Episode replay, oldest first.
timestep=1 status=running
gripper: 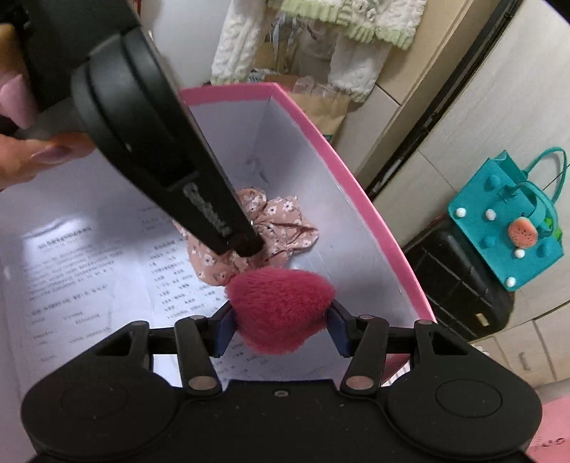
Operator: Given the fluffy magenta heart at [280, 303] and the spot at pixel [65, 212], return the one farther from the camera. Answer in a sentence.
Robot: Checking the fluffy magenta heart at [280, 303] against the spot at pixel [65, 212], the farther from the camera turns out to be the spot at pixel [65, 212].
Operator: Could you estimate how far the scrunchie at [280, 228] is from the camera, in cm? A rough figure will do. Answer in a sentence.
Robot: The camera's distance to the scrunchie at [280, 228] comes out to 19 cm.
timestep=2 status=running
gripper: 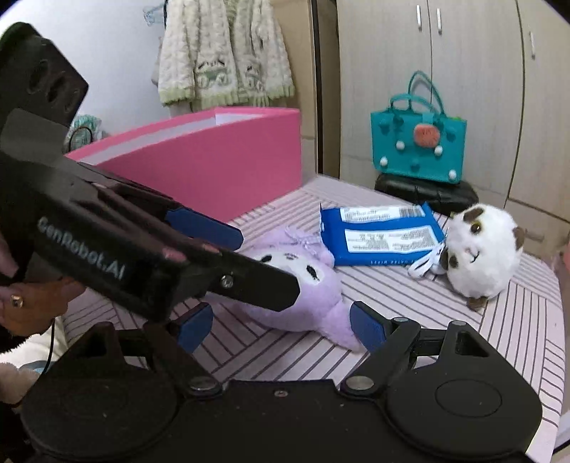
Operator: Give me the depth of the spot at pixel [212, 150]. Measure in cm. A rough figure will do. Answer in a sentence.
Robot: The spot at pixel [212, 150] appears at a camera distance of 24 cm.
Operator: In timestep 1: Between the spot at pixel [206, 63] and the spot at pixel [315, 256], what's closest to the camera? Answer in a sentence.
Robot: Between the spot at pixel [206, 63] and the spot at pixel [315, 256], the lens is nearest to the spot at pixel [315, 256].
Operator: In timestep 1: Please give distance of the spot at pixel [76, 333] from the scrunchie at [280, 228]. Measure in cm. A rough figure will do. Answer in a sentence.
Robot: The distance separating the spot at pixel [76, 333] and the scrunchie at [280, 228] is roughly 18 cm.
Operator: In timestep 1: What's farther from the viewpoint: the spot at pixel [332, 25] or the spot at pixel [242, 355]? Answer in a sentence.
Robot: In terms of distance to the camera, between the spot at pixel [332, 25] and the spot at pixel [242, 355] the larger belongs to the spot at pixel [332, 25].
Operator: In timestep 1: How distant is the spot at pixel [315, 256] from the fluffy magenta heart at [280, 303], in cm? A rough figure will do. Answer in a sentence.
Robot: The fluffy magenta heart at [280, 303] and the spot at pixel [315, 256] sit about 7 cm from each other.
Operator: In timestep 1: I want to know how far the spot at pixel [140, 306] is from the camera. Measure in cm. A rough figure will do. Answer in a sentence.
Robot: Seen from the camera, the spot at pixel [140, 306] lies at a depth of 18 cm.
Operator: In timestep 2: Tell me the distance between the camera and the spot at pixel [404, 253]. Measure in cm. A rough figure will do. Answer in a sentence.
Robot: The distance between the lens and the spot at pixel [404, 253] is 21 cm.
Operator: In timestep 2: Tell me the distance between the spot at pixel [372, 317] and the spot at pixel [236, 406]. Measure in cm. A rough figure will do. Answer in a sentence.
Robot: A straight line from the spot at pixel [372, 317] to the spot at pixel [236, 406] would be 8 cm long.
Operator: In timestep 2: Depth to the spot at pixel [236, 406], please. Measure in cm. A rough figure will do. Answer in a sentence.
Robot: The spot at pixel [236, 406] has a depth from the camera of 5 cm.
